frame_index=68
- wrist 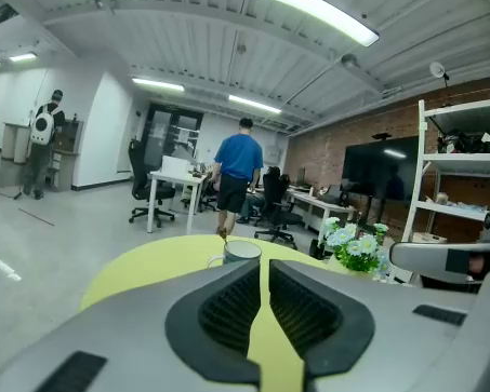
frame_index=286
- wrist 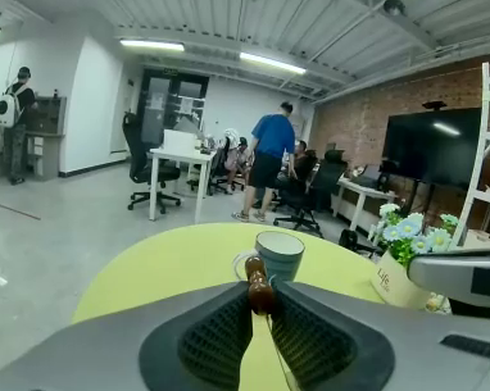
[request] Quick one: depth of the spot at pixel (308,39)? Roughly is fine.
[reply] approx. 9 feet
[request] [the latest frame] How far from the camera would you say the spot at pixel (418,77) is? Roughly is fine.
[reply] approx. 7 feet
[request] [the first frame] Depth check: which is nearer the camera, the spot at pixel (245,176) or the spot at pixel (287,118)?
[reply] the spot at pixel (245,176)
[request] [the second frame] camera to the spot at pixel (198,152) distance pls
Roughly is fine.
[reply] approx. 7 feet
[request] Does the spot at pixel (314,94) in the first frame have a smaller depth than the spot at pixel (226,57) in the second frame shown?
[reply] yes
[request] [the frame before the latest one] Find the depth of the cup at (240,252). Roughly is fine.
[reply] approx. 1 foot
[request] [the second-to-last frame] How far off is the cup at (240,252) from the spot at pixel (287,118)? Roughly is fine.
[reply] approx. 18 feet
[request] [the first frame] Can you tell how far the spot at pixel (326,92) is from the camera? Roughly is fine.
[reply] approx. 10 feet
